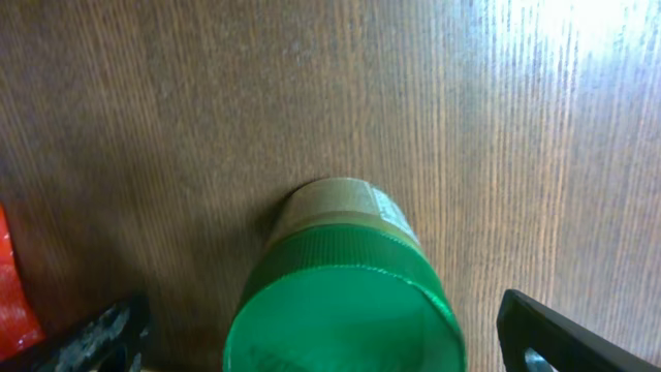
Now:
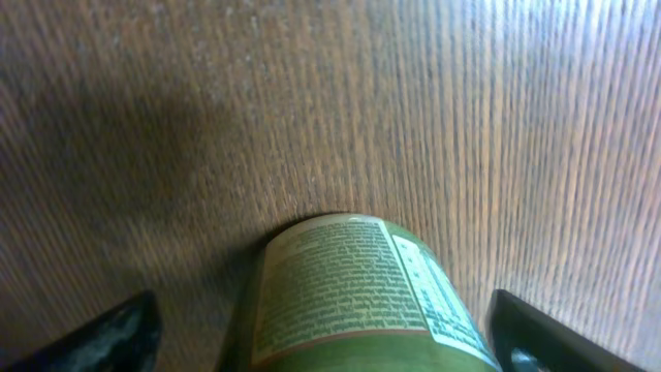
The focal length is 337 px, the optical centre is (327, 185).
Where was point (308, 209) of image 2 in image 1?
[321, 174]
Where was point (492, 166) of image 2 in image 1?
[440, 155]
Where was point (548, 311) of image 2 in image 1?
[487, 266]
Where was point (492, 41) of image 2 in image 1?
[437, 76]
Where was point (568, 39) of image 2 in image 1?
[483, 78]
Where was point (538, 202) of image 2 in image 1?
[472, 181]
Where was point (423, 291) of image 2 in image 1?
[382, 207]
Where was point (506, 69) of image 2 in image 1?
[446, 93]
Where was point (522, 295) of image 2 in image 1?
[466, 251]
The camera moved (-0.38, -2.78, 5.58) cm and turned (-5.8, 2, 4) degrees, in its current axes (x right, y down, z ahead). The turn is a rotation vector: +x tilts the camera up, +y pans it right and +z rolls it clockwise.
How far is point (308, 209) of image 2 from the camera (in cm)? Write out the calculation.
Match in image 1: (321, 174)
Lens distortion: small
With the camera's turn undone = (321, 174) rotated by (5.8, -2, -4) degrees = (307, 140)
Parallax in y = 140 − 209 = -69 px
Pixels from centre = 140 − 185 = -45 px
Depth = (focal length × move down − pixels from centre × move ahead) / parallax = (337 × (-2.78) − (-45) × 5.58) / (-69) = (-936.86 − (-251.1)) / (-69) = -685.76 / (-69) = 9.9 cm
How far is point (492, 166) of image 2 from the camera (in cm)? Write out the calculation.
Match in image 1: (440, 155)
Lens distortion: small
With the camera's turn undone = (440, 155) rotated by (5.8, -2, -4) degrees = (425, 113)
Parallax in x = 425 − 492 = -67 px
Pixels from centre = 425 − 327 = 98 px
Depth = (focal length × move right − pixels from centre × move ahead) / parallax = (337 × (-0.38) − 98 × 5.58) / (-67) = (-128.06 − 546.84) / (-67) = -674.9 / (-67) = 10.1 cm
